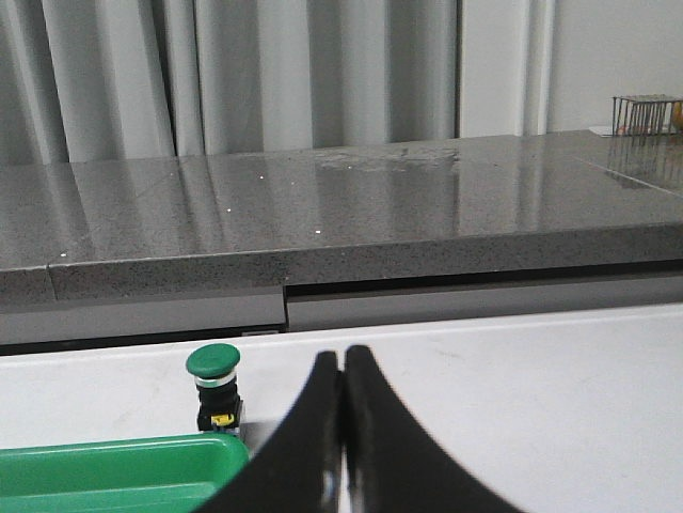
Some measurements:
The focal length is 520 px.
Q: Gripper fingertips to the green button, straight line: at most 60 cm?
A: yep
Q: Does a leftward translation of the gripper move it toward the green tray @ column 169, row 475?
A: yep
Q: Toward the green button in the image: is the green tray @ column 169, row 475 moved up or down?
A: up
